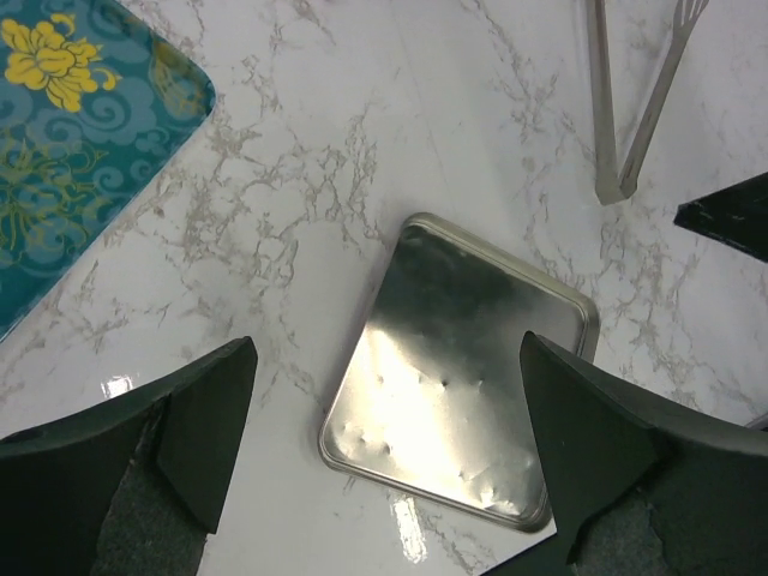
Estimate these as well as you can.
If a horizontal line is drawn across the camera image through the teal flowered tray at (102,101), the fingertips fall below it.
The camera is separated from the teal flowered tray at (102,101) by 283 millimetres.
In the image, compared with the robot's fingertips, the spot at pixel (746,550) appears lower.
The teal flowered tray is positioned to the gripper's left.
